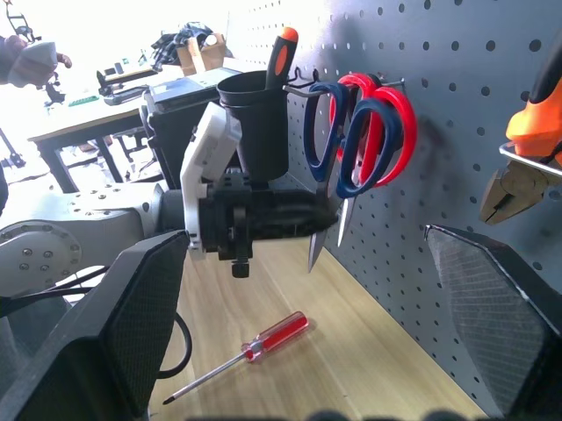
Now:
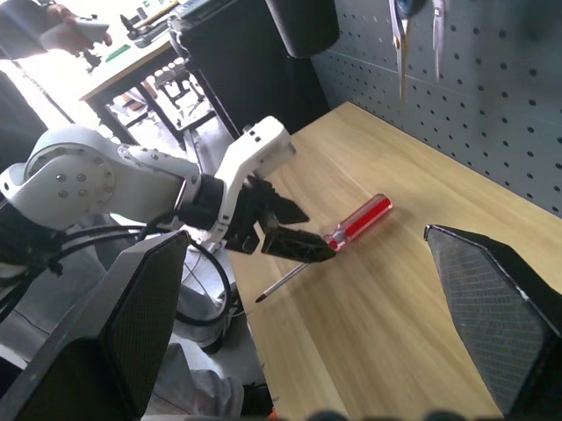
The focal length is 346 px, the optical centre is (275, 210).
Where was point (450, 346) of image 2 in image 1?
out of view
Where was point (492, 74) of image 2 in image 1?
[396, 238]
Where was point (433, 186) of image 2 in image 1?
[345, 312]
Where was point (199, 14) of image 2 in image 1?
[173, 101]
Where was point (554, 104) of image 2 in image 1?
[434, 277]
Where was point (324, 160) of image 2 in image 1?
[258, 263]
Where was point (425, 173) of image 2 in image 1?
[341, 298]
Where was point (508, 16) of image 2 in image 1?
[408, 206]
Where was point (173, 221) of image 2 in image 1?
hidden
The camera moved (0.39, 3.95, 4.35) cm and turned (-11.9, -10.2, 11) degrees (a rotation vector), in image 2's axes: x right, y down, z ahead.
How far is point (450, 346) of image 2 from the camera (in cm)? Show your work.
In image 1: out of view, so can't triangulate
Estimated depth ≈ 25.9 cm
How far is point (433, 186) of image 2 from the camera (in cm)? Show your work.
In image 1: (345, 312)
Lens distortion: small
With the camera's turn undone = (345, 312) rotated by (11.9, 10.2, -11) degrees = (420, 220)
Parallax in y = 220 − 186 = 34 px
Pixels from centre = 220 − 210 = 10 px
Depth = (focal length × move down − pixels from centre × move ahead) ÷ parallax = (346 × 3.95 − 10 × 4.35) ÷ 34 = (1366.7 − 43.5) ÷ 34 = 1323.2 ÷ 34 = 38.9 cm
